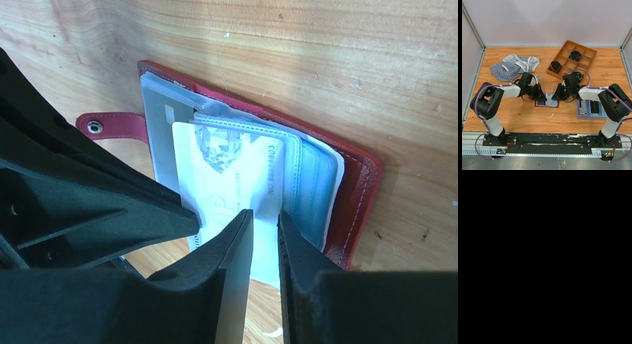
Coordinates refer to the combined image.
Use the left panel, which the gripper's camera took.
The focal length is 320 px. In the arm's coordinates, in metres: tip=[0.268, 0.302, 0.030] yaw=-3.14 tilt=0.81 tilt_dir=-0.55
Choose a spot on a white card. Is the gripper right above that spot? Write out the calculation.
White card: at (225, 170)
Going straight down, the gripper lands at: (268, 214)
Gap right in the image: about -0.021 m
Gap up in the image: about 0.019 m
Image right, in the arm's axes = (cos(yaw), sin(yaw)) = (cos(-3.14), sin(-3.14)) = (-1.000, -0.002)
Image up, in the arm's axes = (-sin(yaw), cos(yaw)) = (0.002, -1.000)
Move = gap right * image right + gap up * image up = -0.021 * (-1.000, -0.002) + 0.019 * (0.002, -1.000) = (0.021, -0.019) m
Target = tip + move = (0.268, 0.302) + (0.021, -0.019) = (0.289, 0.283) m
Length of the move = sqrt(0.021^2 + (-0.019)^2) = 0.028 m
Lined up (within 0.02 m)? 0.028 >= 0.02, so no
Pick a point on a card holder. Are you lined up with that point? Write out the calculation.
Card holder: at (357, 192)
Going straight down, the gripper lands at: (268, 214)
Gap right in the image: about 0.040 m
Gap up in the image: about 0.024 m
Image right, in the arm's axes = (cos(yaw), sin(yaw)) = (cos(-3.14), sin(-3.14)) = (-1.000, -0.002)
Image up, in the arm's axes = (-sin(yaw), cos(yaw)) = (0.002, -1.000)
Move = gap right * image right + gap up * image up = 0.040 * (-1.000, -0.002) + 0.024 * (0.002, -1.000) = (-0.040, -0.024) m
Target = tip + move = (0.268, 0.302) + (-0.040, -0.024) = (0.228, 0.278) m
Length of the move = sqrt((-0.040)^2 + (-0.024)^2) = 0.047 m
Lined up (within 0.02 m)? 0.047 >= 0.02, so no
